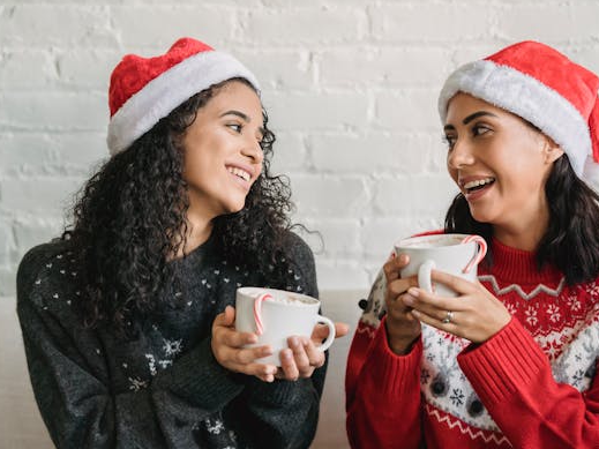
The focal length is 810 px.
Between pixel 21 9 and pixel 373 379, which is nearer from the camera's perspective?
pixel 373 379

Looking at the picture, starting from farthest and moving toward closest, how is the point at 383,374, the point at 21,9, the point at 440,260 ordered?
the point at 21,9
the point at 383,374
the point at 440,260

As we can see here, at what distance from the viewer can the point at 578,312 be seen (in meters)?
1.31

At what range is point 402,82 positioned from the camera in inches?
69.3

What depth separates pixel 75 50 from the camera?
5.89 feet

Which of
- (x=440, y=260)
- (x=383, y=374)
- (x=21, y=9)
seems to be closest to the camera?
(x=440, y=260)

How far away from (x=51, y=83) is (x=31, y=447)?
2.52ft

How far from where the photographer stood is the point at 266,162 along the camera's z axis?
1.62m

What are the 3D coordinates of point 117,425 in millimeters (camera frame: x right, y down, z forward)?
(-275, 304, 1253)

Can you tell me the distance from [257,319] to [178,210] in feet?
1.09

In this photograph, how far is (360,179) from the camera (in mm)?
1784

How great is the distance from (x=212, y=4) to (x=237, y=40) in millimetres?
96

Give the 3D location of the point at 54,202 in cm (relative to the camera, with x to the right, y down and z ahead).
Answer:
(-54, -5, 183)

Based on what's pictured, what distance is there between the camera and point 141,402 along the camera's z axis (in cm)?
127

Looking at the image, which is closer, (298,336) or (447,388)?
(298,336)

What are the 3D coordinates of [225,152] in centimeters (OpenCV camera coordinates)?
(-12, -12, 134)

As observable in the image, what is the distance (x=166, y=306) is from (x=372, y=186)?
2.03 feet

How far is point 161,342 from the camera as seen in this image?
4.44 ft

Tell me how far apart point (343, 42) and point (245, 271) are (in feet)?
2.01

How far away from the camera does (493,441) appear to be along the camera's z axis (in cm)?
131

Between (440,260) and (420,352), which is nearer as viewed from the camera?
(440,260)

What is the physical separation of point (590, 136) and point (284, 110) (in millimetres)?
680

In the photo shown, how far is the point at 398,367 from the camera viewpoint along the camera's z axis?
4.21 feet
